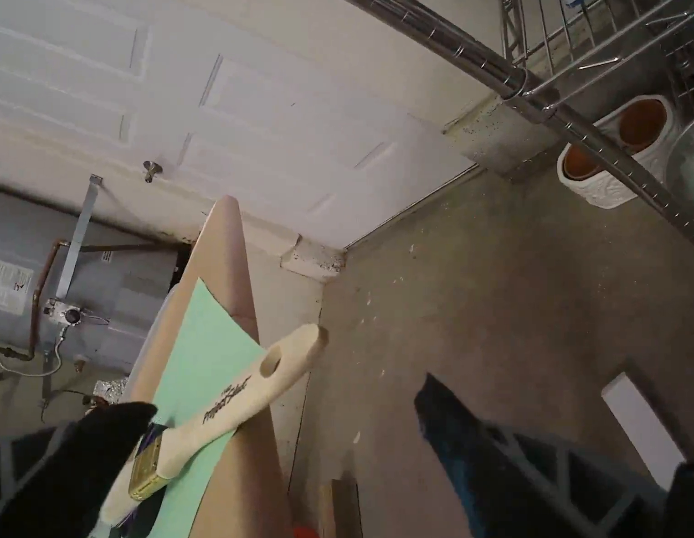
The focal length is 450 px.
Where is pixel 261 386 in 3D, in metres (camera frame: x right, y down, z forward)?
(-0.028, 0.040, 0.148)

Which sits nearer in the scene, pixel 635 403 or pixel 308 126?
pixel 635 403

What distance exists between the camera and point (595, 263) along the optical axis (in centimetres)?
91.5

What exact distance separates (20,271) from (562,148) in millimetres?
1822

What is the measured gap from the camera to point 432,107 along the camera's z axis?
110.4 centimetres

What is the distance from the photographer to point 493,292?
113.4 centimetres

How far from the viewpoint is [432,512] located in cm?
103.8

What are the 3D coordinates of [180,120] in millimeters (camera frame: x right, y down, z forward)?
(-491, -456, 1279)

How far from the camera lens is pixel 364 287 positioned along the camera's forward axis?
5.636ft

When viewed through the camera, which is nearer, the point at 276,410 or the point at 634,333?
the point at 634,333

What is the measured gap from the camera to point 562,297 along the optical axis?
3.132 ft

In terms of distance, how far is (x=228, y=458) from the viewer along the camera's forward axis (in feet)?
0.528

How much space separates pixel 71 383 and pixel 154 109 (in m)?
1.481

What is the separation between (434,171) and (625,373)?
77.6 cm

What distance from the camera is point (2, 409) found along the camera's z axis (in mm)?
1767

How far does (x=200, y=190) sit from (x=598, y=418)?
141.9cm

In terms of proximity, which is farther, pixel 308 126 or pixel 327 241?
pixel 327 241
